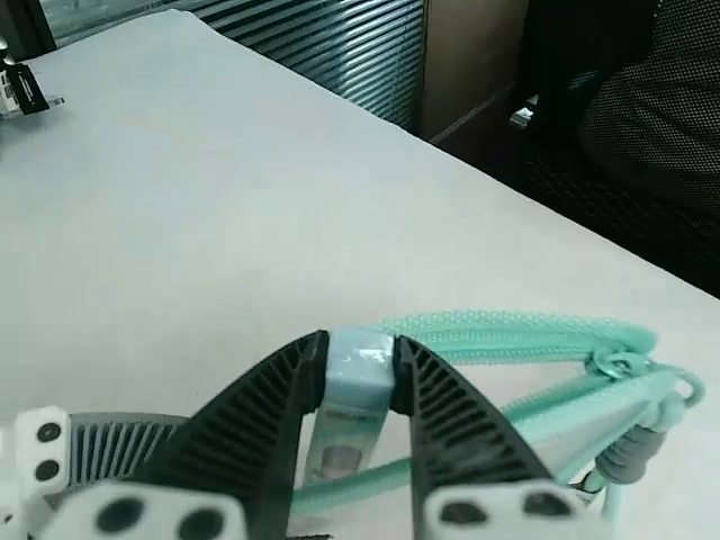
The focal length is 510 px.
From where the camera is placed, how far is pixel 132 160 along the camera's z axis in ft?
1.411

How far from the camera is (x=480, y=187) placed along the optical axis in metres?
0.451

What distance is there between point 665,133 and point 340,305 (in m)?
0.475

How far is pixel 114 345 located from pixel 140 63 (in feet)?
1.044

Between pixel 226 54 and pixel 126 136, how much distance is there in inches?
6.03

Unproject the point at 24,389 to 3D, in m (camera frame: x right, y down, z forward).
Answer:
(-0.210, 0.073, 0.308)

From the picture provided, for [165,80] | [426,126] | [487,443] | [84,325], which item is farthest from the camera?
[426,126]

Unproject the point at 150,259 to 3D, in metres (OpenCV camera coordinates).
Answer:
(-0.161, -0.008, 0.374)

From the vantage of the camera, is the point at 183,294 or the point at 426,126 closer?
the point at 183,294

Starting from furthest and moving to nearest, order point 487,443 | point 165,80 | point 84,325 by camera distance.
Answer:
point 165,80 > point 84,325 > point 487,443

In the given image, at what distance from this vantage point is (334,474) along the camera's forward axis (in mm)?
154

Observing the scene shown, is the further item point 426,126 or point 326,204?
point 426,126

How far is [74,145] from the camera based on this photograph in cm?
43.3

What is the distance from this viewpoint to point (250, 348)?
1.120 ft

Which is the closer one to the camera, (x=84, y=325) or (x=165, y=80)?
(x=84, y=325)

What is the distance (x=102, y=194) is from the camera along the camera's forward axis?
0.406 metres

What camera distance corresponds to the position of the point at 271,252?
38.9 cm

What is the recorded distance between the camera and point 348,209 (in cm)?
42.1

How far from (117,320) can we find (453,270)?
243mm

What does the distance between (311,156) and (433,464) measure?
0.395 meters

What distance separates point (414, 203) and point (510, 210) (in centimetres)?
8.3

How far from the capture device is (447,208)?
1.419ft

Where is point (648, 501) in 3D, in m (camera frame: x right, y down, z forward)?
(0.170, 0.141, 0.310)
